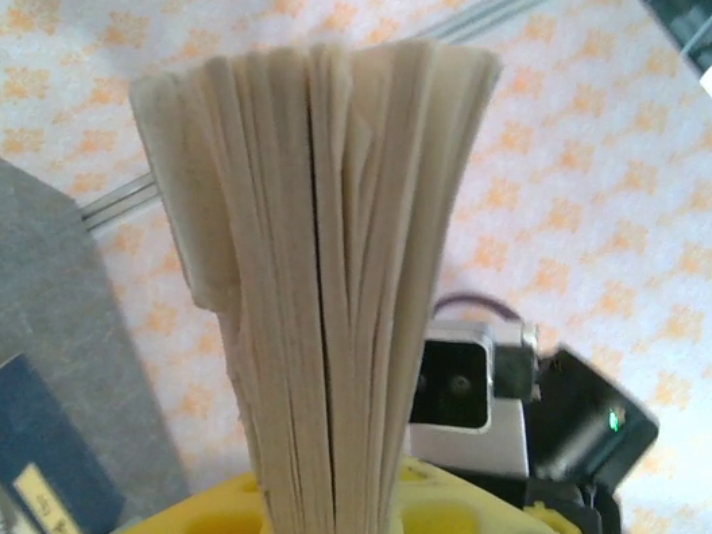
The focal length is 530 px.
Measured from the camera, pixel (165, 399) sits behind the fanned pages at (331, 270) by 73.0 centimetres.
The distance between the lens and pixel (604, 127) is 80.0 centimetres.
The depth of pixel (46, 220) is 67.9 centimetres.
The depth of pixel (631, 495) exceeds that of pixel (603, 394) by 42.3 centimetres.
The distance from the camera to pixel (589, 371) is 28.3 centimetres.
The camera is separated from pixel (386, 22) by 78.3 centimetres.
